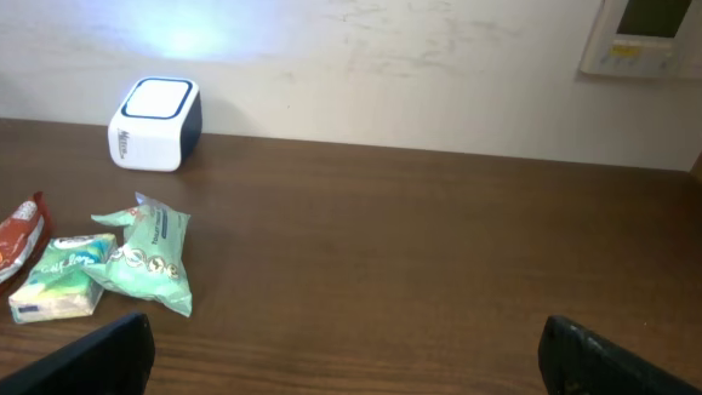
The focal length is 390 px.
Camera-to-point (x=138, y=335) range, in cm? Number only. -> 8.9
Give the depth of point (x=55, y=172) relative to the camera. (in cm) Number only. -> 48.0
I want to know how far point (x=33, y=210) is from the camera. (in cm) Number only. -> 34.8
Kindly provide the distance between point (x=136, y=250) and point (x=55, y=172). (in cm) Number only. -> 28.1
Let me know whether point (x=421, y=336) is farther from the camera than 70 centimetres. Write 1 for yes and 0 for no. -> 0
